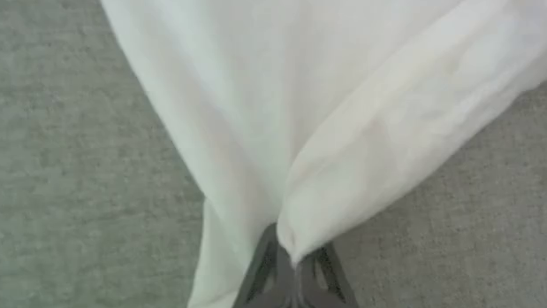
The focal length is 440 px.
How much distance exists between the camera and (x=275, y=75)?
0.354ft

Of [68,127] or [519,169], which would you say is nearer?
[68,127]

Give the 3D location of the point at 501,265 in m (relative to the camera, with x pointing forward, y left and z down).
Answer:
(0.118, -0.064, 0.032)

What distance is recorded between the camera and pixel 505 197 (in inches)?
4.74

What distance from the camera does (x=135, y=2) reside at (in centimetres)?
10.3

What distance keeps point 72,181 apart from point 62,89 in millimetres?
20

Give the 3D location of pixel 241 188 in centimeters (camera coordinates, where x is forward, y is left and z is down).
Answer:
(10.1, 0.7, 0.8)

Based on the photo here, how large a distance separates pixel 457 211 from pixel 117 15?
0.099 m

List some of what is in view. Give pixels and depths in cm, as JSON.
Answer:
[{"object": "white sleeve", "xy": [314, 42], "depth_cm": 11.3}]

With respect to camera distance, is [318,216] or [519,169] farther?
[519,169]

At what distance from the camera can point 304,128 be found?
108 millimetres

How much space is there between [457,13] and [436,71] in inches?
0.71

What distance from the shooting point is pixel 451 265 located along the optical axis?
0.373 feet

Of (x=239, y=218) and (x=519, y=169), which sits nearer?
(x=239, y=218)

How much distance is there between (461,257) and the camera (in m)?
0.115

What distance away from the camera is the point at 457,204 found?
0.383 ft

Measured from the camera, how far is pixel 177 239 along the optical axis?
0.325 feet

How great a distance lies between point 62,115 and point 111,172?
0.052ft
